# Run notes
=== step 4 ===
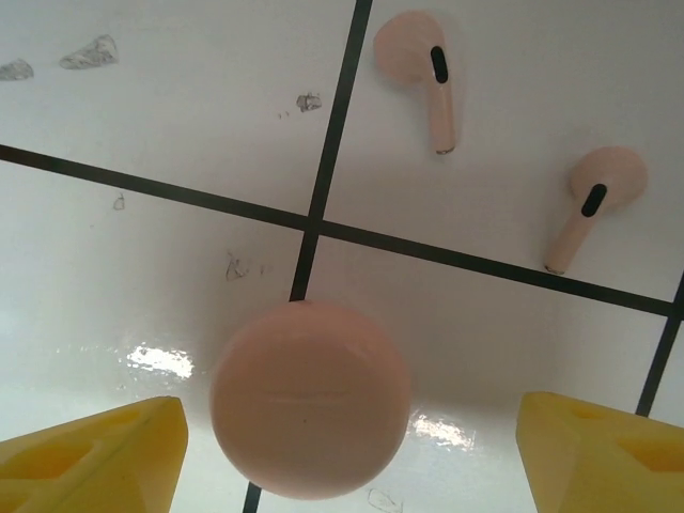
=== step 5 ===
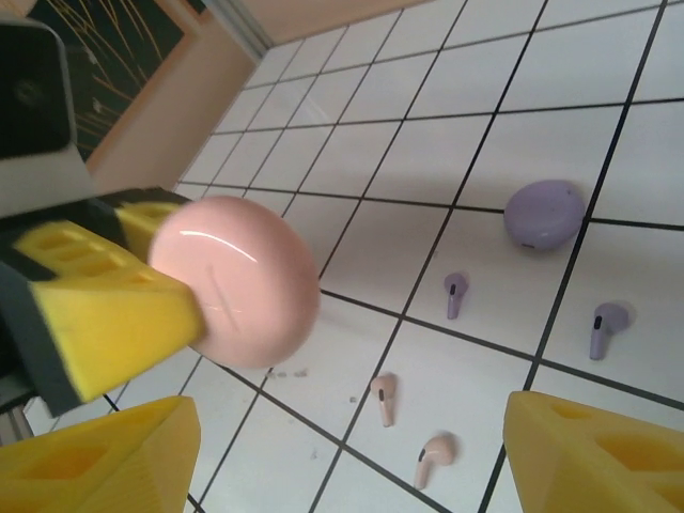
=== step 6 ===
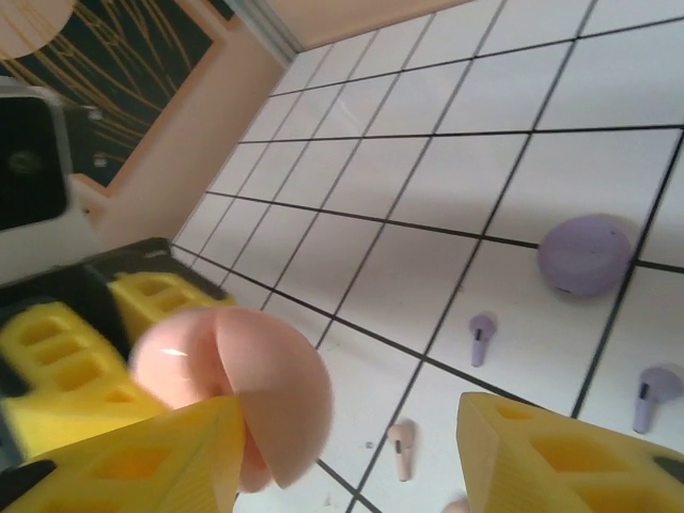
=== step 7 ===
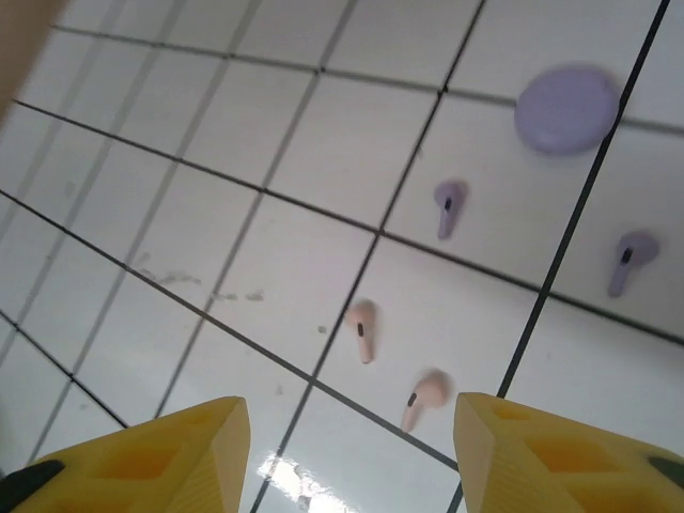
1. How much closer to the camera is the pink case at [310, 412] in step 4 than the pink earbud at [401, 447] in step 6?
16.4cm
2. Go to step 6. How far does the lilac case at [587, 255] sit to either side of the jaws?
13.9cm to the right
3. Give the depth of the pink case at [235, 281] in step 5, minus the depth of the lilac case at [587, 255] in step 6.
-14.1cm
